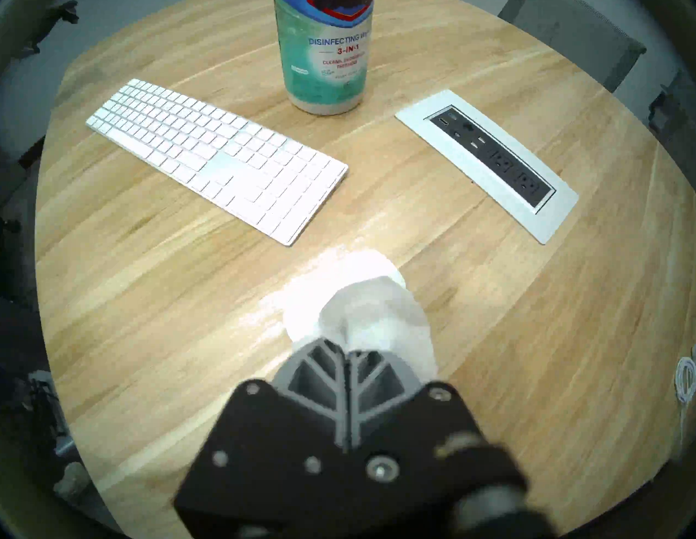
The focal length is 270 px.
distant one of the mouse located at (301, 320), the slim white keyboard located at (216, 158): slim white keyboard
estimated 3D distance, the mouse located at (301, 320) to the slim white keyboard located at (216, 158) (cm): 21.0
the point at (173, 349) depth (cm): 21.5
